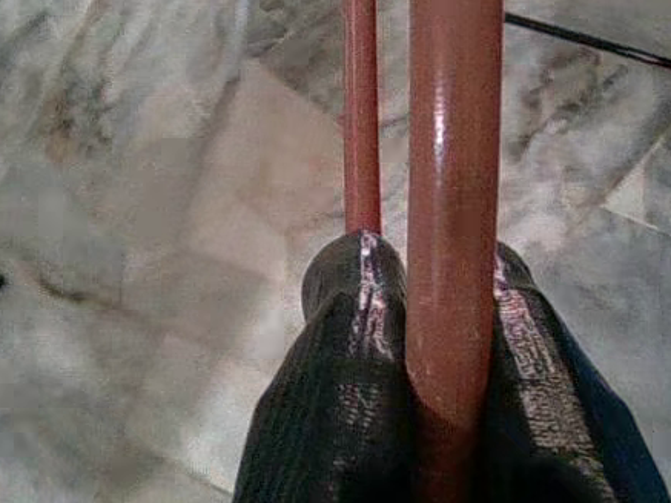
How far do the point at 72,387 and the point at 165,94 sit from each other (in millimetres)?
497

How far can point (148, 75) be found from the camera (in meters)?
1.082

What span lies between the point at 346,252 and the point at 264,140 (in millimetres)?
950

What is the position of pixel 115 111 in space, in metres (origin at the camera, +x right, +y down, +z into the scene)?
(-0.366, -0.235, 1.048)

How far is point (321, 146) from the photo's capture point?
1009mm

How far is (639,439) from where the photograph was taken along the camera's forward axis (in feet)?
0.196

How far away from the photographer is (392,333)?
67 millimetres

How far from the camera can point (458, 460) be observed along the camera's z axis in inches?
2.53

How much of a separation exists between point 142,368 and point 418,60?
861mm

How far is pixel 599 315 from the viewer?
86.7 cm

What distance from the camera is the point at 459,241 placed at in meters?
0.063

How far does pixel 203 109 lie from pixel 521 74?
0.552m

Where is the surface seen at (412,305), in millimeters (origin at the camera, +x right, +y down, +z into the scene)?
(8, 6, 65)

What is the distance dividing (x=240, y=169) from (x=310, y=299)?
0.923 metres

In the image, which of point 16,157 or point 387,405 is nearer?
point 387,405

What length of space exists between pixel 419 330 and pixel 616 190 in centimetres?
100.3

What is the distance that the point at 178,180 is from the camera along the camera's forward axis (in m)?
0.985

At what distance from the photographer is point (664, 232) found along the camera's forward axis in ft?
3.051

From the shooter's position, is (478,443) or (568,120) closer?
(478,443)

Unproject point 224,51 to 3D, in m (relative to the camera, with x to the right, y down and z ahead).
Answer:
(-0.196, -0.357, 1.107)
